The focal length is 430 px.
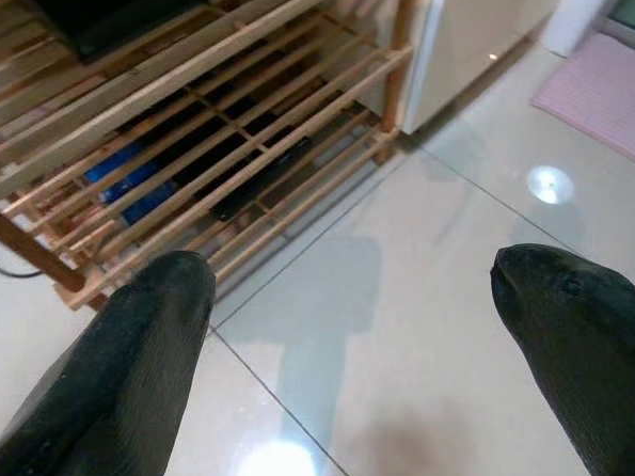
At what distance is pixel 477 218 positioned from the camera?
804 millimetres

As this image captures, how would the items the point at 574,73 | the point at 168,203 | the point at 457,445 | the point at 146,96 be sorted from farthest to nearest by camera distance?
1. the point at 574,73
2. the point at 457,445
3. the point at 168,203
4. the point at 146,96

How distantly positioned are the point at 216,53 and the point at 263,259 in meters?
0.441

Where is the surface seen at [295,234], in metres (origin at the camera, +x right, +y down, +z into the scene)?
(-0.042, -0.006, 0.797)

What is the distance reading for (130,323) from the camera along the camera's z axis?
2.54 inches

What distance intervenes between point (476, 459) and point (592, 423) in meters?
0.639

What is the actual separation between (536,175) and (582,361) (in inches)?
34.59

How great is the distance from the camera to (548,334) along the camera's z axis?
0.263 ft

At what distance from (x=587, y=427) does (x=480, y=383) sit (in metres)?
0.653

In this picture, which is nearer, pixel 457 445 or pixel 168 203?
pixel 168 203

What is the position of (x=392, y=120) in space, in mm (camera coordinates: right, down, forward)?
(135, -213, 764)

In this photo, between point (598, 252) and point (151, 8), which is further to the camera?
point (598, 252)

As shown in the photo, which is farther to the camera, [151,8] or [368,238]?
[368,238]

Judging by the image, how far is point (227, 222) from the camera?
0.789 meters

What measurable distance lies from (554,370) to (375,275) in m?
0.679

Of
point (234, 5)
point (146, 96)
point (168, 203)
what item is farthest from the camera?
point (168, 203)

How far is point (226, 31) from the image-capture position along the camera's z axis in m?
0.411

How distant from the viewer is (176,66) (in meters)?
0.392

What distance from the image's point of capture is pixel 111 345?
0.199 ft

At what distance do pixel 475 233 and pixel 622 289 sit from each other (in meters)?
0.762

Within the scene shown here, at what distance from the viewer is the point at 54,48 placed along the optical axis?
1.304 feet

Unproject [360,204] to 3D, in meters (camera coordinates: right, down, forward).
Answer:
(0.083, -0.065, 0.825)

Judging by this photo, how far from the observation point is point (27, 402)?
57mm
